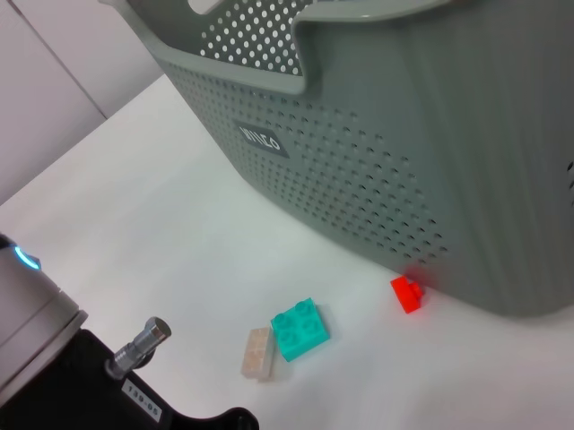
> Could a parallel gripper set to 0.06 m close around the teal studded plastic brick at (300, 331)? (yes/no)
Yes.
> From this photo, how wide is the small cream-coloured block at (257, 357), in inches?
Just about 0.8 in.
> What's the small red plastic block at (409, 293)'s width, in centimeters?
Something like 1.4 cm.
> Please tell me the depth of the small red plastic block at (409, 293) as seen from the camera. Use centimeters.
I'd estimate 32.2 cm.
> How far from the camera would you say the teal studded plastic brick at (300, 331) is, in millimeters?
About 345 mm.
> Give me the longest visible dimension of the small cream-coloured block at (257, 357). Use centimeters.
Approximately 3.4 cm.
